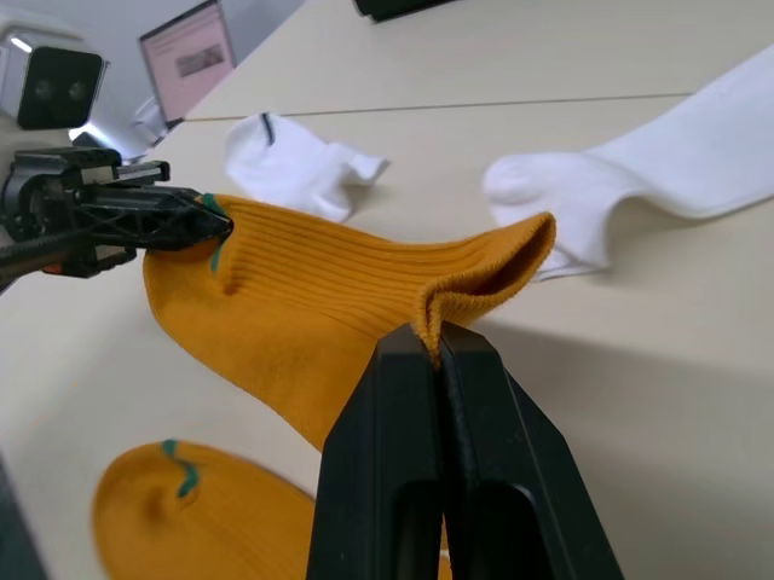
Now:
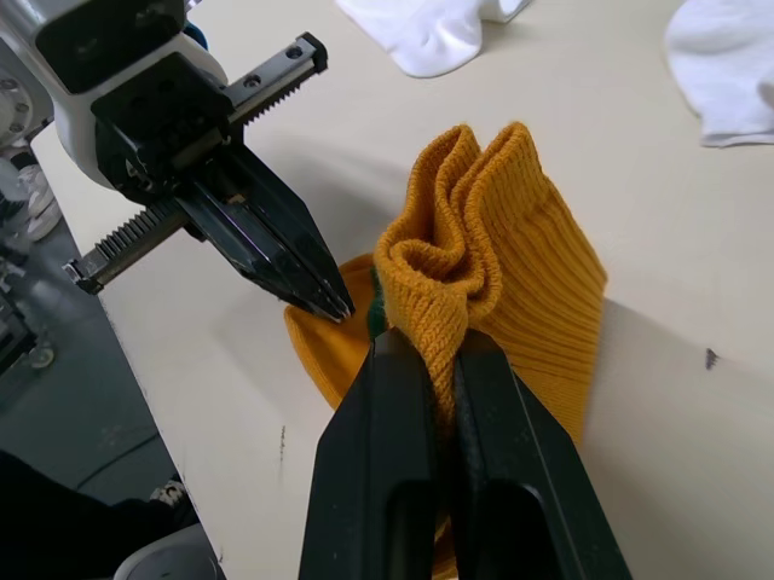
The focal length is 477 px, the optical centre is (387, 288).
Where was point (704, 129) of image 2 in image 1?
hidden
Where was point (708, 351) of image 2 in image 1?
hidden
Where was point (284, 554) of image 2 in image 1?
out of view
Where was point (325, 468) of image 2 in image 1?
on the gripper
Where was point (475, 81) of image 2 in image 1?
hidden
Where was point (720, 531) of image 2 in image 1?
out of view
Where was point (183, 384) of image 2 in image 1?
out of view
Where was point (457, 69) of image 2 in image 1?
hidden
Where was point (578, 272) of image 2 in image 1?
hidden
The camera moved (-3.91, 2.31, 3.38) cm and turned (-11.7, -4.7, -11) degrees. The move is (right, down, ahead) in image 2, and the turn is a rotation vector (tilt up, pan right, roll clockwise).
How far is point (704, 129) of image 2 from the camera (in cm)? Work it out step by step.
Same point in image 1: hidden, so can't triangulate
Depth ≈ 19.3 cm
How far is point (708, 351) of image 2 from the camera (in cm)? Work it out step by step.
Same point in image 1: hidden, so can't triangulate
Depth ≈ 14.5 cm
